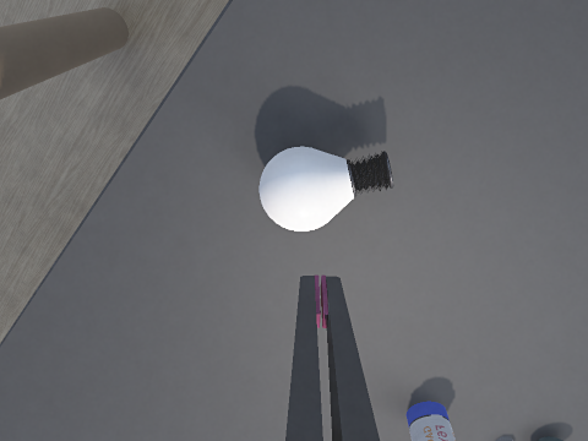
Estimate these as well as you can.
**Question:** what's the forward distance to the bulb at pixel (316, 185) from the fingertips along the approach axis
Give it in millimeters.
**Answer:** 98 millimeters

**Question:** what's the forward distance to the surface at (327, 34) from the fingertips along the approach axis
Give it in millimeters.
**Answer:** 149 millimeters

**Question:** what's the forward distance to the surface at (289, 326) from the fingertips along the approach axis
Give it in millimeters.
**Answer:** 148 millimeters

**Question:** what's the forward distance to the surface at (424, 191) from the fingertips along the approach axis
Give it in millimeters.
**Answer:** 148 millimeters

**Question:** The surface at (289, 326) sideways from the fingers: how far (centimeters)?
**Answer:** Left by 1.9 centimeters

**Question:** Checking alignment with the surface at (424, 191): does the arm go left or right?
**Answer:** Right

